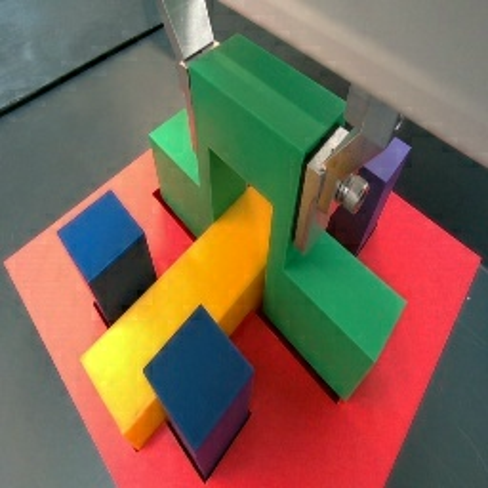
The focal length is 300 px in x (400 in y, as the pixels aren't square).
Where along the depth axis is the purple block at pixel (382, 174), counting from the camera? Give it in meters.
around 0.159 metres
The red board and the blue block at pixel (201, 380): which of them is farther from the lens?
the red board
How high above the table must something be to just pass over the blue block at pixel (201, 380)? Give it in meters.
around 0.109 metres
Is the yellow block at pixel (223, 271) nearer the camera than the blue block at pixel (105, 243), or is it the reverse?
the blue block
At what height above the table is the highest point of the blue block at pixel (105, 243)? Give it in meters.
around 0.109 metres
